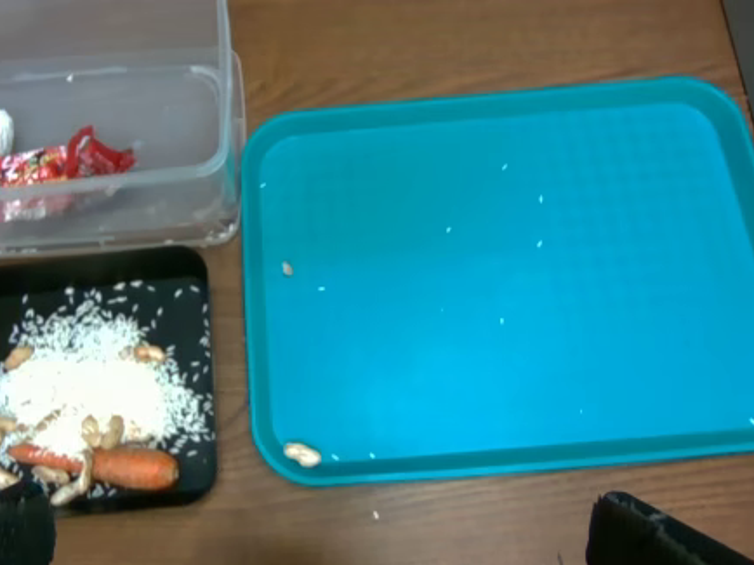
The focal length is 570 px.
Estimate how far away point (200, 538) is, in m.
0.40
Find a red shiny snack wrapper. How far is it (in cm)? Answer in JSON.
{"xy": [46, 166], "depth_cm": 46.6}
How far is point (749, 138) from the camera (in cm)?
44.8
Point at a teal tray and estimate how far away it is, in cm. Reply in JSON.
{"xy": [535, 313], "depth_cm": 43.3}
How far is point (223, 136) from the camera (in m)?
0.37
